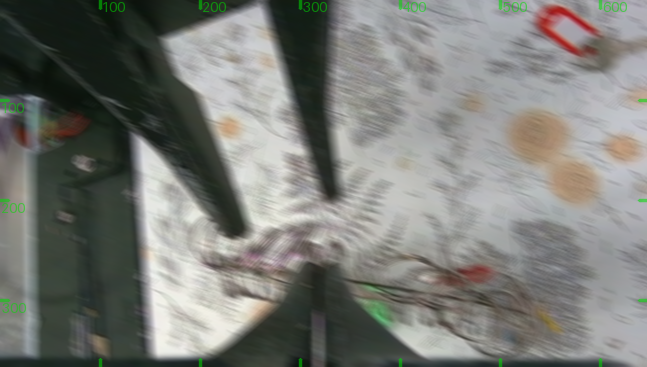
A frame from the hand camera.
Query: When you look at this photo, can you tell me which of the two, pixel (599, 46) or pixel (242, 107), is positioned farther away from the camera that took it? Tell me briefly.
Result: Comparing how far pixel (599, 46) and pixel (242, 107) are from the camera, the farther is pixel (242, 107).
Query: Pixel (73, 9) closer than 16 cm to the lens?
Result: Yep
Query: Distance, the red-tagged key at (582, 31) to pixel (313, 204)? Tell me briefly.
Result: The red-tagged key at (582, 31) and pixel (313, 204) sit about 23.3 cm from each other.
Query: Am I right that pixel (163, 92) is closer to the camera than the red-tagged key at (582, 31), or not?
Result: Yep
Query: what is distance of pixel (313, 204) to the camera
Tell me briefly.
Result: From the viewpoint of this photo, pixel (313, 204) is 39.3 cm away.
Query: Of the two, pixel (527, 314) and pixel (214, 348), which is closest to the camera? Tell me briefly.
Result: Measured from the camera, the closer of pixel (527, 314) and pixel (214, 348) is pixel (527, 314).
